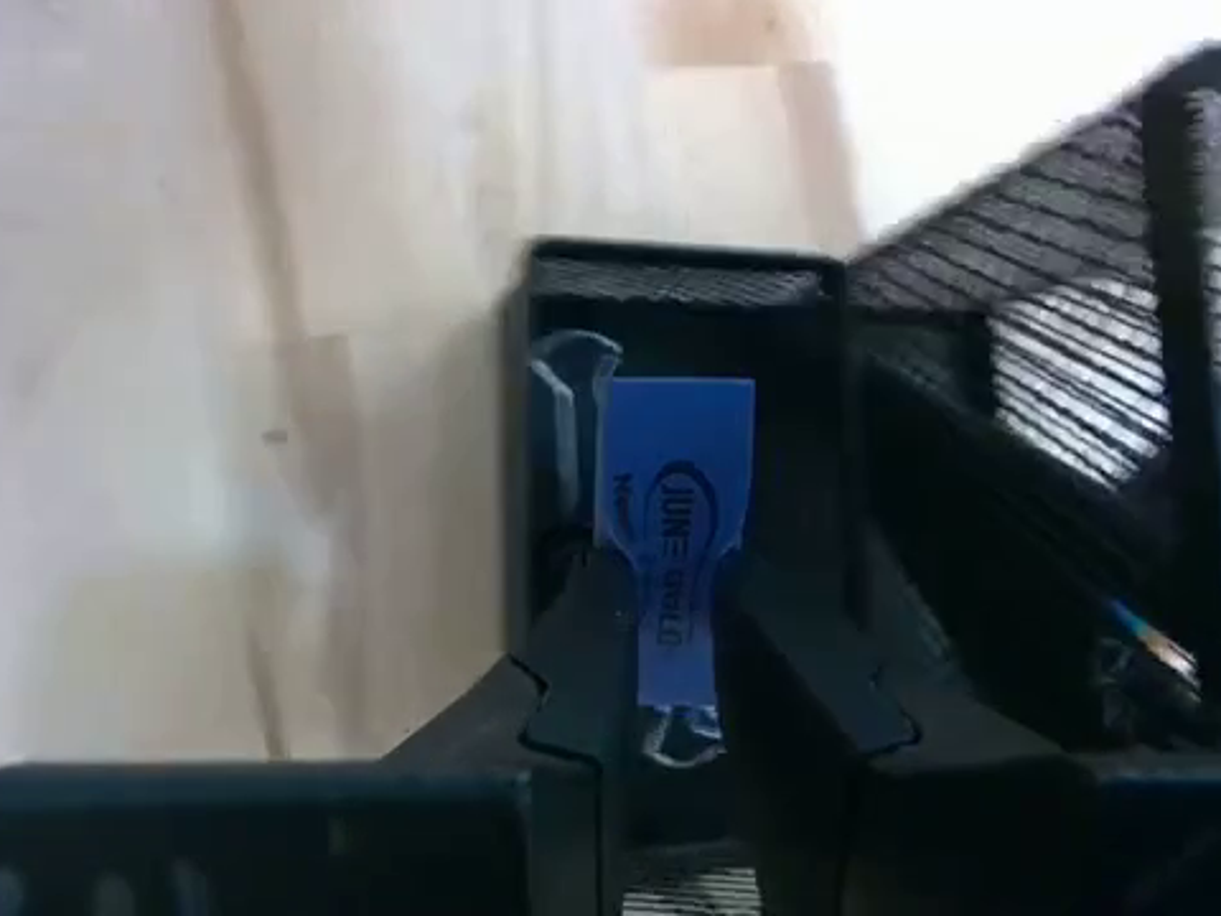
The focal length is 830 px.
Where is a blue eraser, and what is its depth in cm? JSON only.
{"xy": [677, 421], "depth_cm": 10.5}
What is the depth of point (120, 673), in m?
0.140
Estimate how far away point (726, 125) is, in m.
0.174
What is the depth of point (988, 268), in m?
0.130
